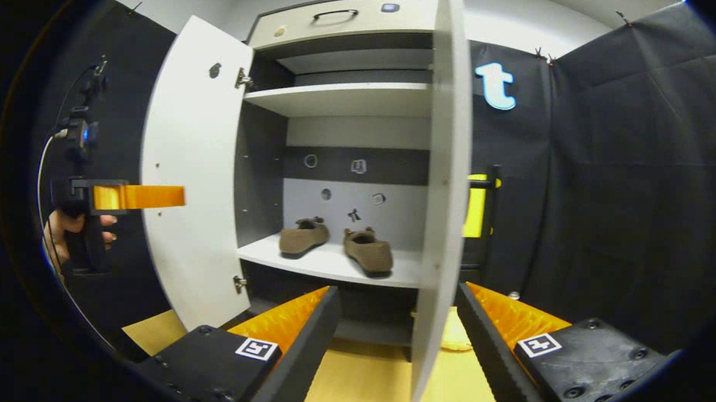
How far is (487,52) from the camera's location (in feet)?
2.681

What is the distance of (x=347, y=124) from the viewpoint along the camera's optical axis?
757 mm

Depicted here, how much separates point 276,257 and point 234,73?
21.04 inches

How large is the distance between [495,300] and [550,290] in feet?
3.692

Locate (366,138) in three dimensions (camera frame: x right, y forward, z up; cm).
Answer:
(2.2, 74.8, 22.3)

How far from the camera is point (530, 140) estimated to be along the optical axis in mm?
828

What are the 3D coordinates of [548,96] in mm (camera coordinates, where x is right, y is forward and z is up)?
(860, 769, 533)

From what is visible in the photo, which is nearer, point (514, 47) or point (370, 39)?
point (370, 39)

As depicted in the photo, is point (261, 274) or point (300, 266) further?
point (261, 274)

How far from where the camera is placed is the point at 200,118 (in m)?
0.423

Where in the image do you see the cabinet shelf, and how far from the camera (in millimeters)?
(333, 267), 545 millimeters

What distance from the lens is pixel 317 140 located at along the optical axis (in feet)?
2.583

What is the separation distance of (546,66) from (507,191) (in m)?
0.761

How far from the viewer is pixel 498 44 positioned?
805 mm

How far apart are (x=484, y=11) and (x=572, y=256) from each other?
1.477 meters

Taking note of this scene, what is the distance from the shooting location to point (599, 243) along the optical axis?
577 mm

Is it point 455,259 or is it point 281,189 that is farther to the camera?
point 281,189

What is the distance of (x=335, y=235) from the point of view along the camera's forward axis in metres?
0.809
